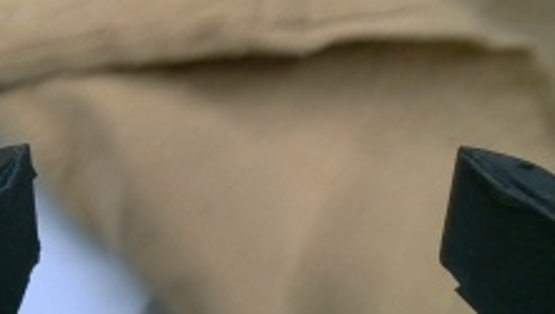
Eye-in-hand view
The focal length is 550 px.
Operator: So how far away from us is the point at (184, 280) in this picture?
A. 13 cm
B. 9 cm
Robot: A
Operator: Tell me the distance from the viewpoint to the point at (362, 149).
A. 18 cm
B. 8 cm
Robot: A
Operator: How far is the point at (493, 91) away from the point at (184, 280)?
A. 8 cm
B. 13 cm
Robot: B
Operator: Tell me how much more distant the point at (541, 96) is than the point at (94, 265).
A. 4 cm
B. 6 cm
Robot: B
Operator: How far from the camera would you say the point at (134, 94) is?
A. 26 cm
B. 16 cm
Robot: B
Operator: What depth does the camera see the point at (116, 64) at?
A. 8 cm
B. 17 cm
Robot: B
